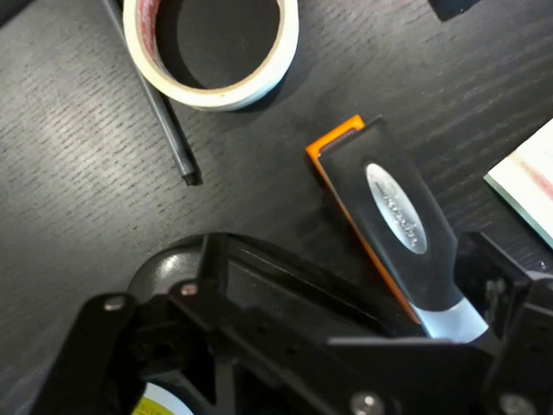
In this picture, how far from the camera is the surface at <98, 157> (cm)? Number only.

25.9

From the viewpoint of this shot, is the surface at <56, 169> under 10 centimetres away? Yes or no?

no

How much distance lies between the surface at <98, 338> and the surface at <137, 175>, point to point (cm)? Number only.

17.7

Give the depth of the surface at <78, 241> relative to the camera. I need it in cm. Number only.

26.6

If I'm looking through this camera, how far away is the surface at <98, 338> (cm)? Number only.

9.4

